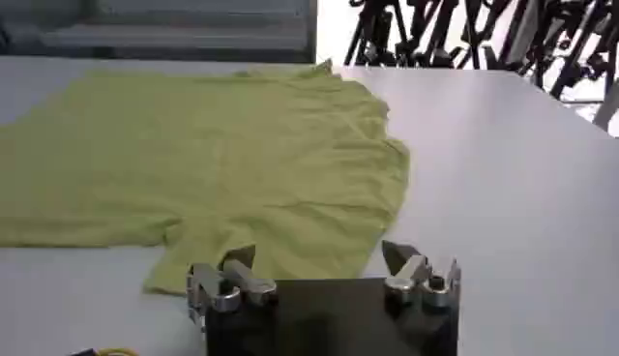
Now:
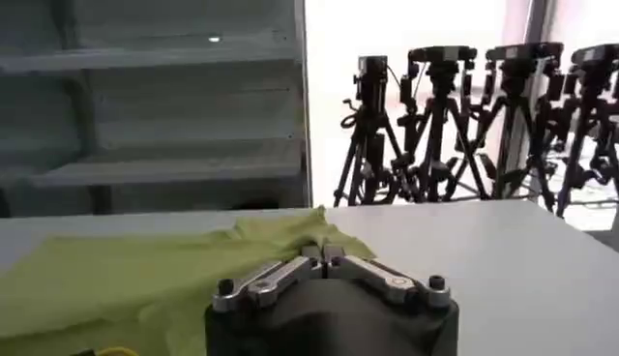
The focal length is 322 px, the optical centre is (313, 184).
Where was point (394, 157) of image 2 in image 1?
[398, 40]
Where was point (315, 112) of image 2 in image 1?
out of view
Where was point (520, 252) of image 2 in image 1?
[490, 102]
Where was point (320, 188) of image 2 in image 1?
hidden
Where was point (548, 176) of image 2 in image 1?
[545, 69]
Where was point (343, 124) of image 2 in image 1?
[352, 2]
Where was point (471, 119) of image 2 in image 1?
[483, 6]
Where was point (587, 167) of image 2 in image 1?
[583, 64]
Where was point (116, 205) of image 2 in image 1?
hidden
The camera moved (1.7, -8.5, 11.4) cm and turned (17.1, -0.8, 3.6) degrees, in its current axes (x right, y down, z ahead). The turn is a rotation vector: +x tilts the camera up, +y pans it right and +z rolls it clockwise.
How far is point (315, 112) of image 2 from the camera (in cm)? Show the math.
Same point in image 1: out of view, so can't triangulate
Estimated depth ≈ 151.7 cm
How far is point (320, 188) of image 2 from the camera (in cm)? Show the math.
Same point in image 1: hidden, so can't triangulate
Estimated depth ≈ 162.2 cm
